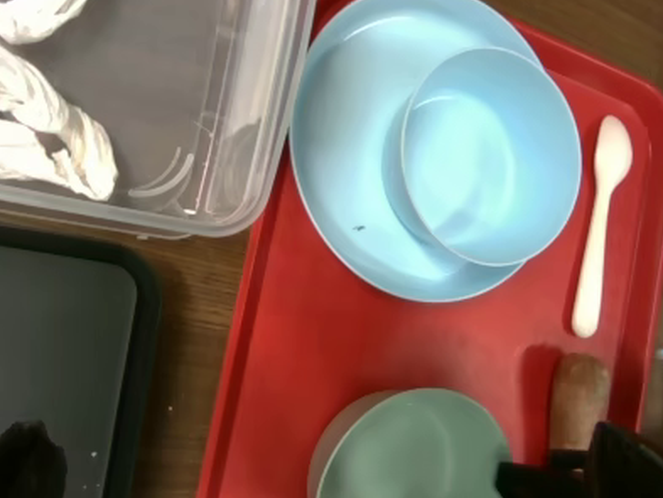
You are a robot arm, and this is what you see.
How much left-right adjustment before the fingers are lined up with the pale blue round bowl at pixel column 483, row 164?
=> About 10.1 cm right.
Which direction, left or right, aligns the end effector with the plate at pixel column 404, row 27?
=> The plate at pixel column 404, row 27? right.
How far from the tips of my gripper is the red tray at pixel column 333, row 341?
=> About 22.4 cm.
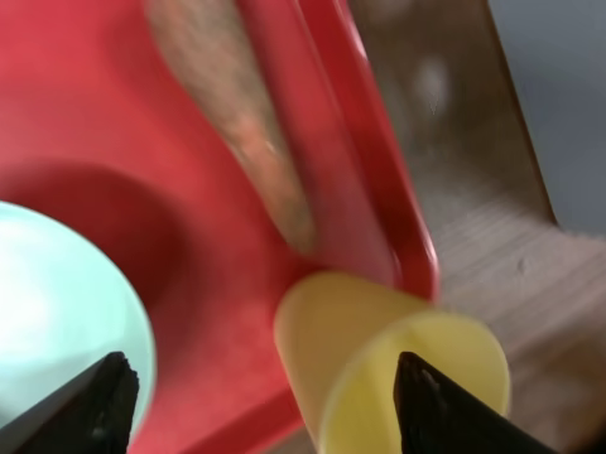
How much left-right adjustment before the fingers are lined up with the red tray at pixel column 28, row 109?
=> About 9.5 cm left.
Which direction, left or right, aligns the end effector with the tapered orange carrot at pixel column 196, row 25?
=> The tapered orange carrot at pixel column 196, row 25? left.
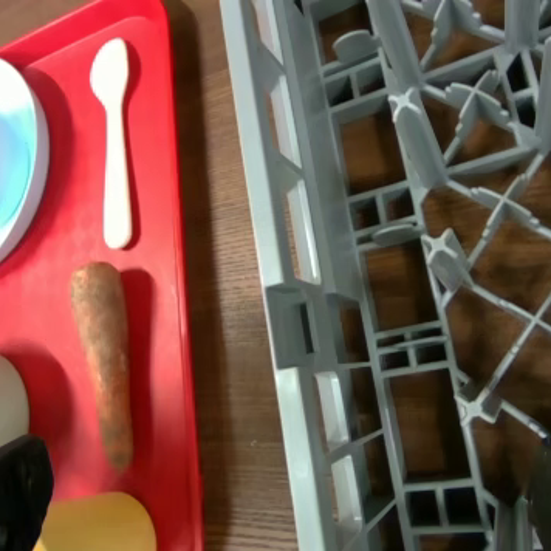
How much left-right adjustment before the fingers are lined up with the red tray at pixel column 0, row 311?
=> About 22.2 cm left.
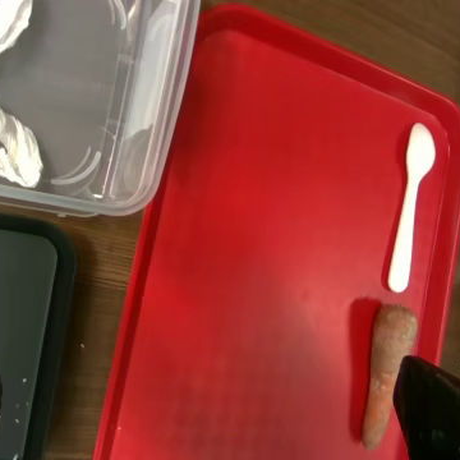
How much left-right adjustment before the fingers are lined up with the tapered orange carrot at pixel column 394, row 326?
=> About 16.6 cm right.
